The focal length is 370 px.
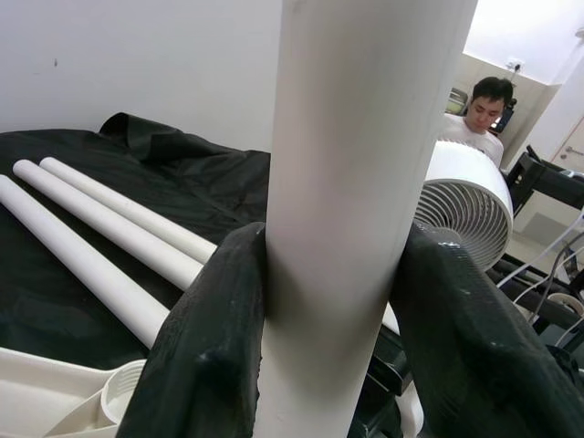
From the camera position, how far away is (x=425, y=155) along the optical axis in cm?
6.9

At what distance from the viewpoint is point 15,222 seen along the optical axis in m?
0.413

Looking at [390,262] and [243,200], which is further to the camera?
[243,200]

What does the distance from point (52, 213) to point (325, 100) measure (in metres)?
0.468

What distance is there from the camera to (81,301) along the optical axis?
341 mm

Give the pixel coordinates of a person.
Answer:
(480, 109)

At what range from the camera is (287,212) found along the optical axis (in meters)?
0.074

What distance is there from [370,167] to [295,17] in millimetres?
29

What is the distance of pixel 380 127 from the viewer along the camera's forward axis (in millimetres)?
64

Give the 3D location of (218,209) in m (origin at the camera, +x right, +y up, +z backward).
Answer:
(-0.128, 0.014, -0.592)

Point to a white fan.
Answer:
[465, 196]

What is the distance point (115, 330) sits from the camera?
32.4 centimetres

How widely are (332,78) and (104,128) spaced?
0.714 meters

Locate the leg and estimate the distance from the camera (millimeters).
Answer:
(355, 183), 67 millimeters

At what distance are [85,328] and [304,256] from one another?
318 mm

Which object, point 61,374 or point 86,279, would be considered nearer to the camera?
point 61,374

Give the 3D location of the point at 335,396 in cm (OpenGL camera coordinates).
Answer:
(0.9, -4.5, -9.3)

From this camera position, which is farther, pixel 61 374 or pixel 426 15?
pixel 61 374

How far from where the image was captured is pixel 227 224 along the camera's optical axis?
21.97 inches

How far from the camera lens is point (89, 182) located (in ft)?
1.539
